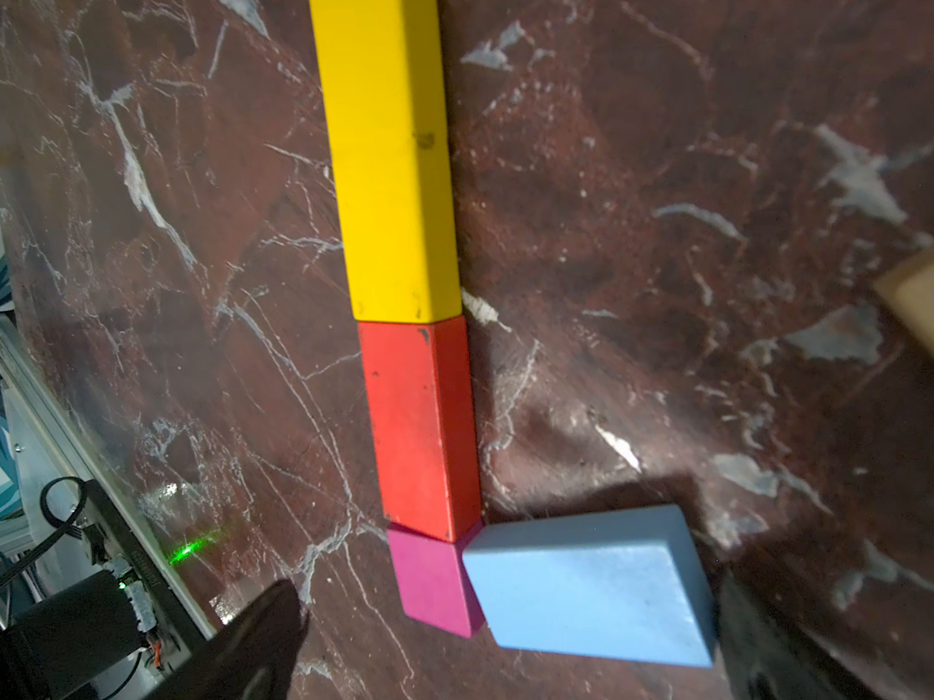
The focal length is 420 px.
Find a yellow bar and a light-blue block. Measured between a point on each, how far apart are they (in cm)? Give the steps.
Yellow bar: at (392, 159), depth ≈ 10.2 cm
Light-blue block: at (590, 582), depth ≈ 10.1 cm
Offset in the image plane ≈ 10.6 cm
Depth offset = 10.2 − 10.1 = 0.1 cm
Straight-line distance = √(offset in the image plane² + depth offset²) = √(10.6² + 0.1²) = 10.6 cm
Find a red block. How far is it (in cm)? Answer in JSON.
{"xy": [422, 420], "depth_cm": 11.8}
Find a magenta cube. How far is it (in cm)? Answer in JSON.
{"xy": [431, 585], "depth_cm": 13.2}
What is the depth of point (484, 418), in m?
0.125
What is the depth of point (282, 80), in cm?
13.7
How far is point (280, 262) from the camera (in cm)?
15.9
